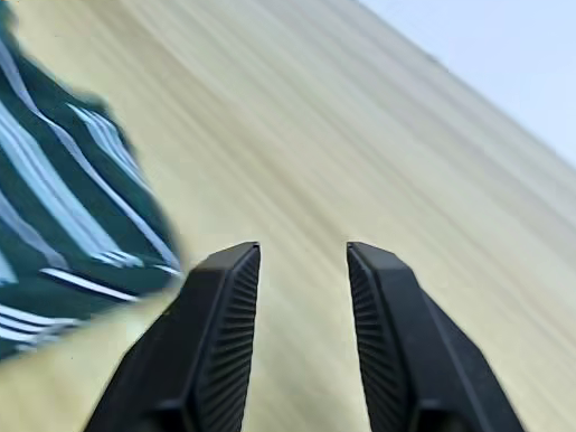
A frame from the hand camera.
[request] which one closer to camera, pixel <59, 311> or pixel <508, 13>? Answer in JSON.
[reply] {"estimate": "pixel <59, 311>"}
